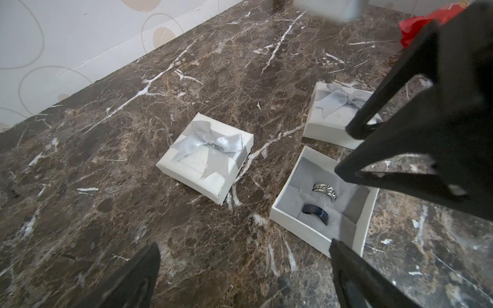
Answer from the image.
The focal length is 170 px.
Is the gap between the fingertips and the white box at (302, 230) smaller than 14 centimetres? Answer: yes
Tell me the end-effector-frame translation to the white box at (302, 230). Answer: 4.9 centimetres right, 3.3 centimetres down, 4.1 centimetres forward
